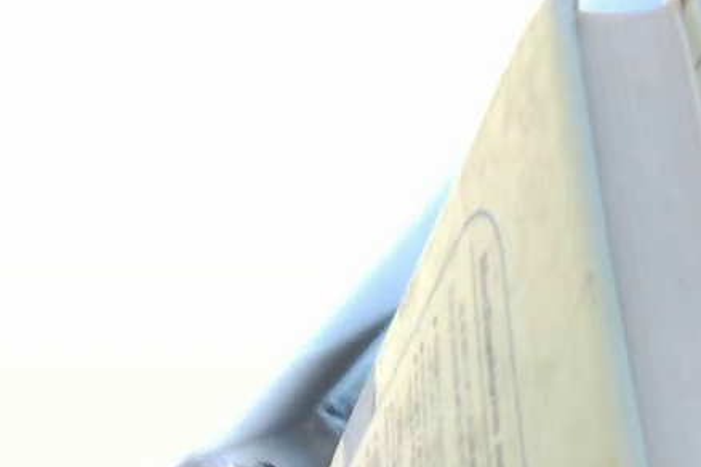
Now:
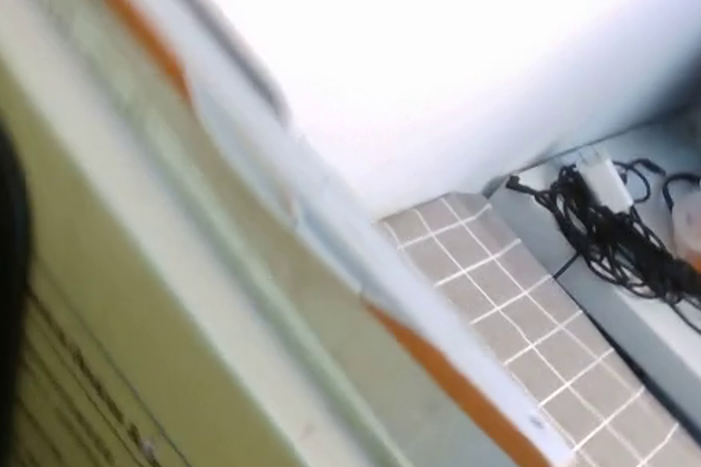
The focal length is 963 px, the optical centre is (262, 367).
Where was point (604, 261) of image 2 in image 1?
out of view
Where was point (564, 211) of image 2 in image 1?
out of view
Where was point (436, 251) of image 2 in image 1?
out of view
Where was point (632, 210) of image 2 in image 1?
out of view
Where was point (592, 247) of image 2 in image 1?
out of view
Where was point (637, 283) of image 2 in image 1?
out of view
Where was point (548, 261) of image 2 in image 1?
out of view
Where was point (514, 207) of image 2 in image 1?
out of view
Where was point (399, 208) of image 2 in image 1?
out of view
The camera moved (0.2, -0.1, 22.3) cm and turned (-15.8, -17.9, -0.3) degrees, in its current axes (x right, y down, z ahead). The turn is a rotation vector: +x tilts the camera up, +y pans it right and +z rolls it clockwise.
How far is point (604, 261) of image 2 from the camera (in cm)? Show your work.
Same point in image 1: out of view, so can't triangulate
Depth by eye ≈ 104.1 cm
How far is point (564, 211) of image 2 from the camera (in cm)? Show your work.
Same point in image 1: out of view, so can't triangulate
Depth by eye ≈ 103.8 cm
